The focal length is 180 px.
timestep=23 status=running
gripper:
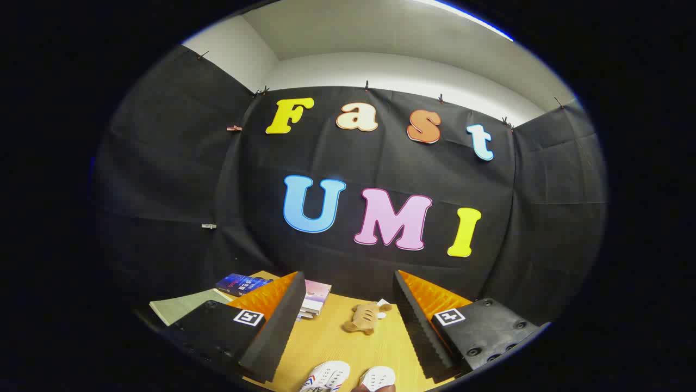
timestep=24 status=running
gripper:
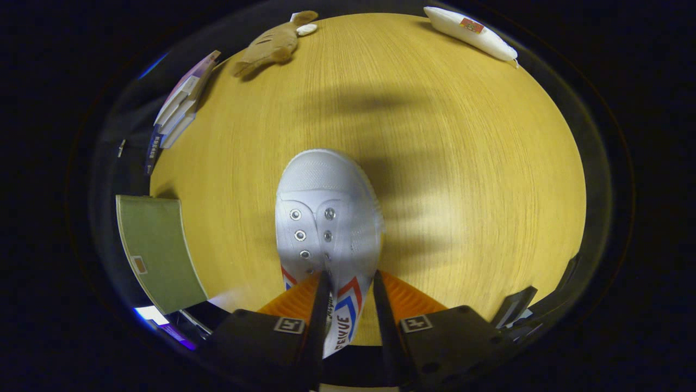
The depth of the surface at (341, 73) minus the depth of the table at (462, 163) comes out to 24 millimeters.
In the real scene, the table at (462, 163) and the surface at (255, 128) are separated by 242 millimeters, point to point.
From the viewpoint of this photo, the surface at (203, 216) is 219 millimeters away.
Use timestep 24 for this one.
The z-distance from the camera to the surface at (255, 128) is 187 millimeters.
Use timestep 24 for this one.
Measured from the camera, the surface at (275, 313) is 73 millimeters away.
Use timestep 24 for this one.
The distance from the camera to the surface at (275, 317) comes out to 64 millimeters.
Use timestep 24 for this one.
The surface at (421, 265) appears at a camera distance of 154 millimeters.
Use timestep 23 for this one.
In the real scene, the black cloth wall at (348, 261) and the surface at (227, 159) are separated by 1180 millimeters, point to point.
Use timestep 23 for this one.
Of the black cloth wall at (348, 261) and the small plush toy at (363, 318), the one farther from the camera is the black cloth wall.
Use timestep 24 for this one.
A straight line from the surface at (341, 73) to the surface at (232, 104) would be 189 millimeters long.
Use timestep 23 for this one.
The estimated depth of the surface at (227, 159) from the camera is 1053 millimeters.
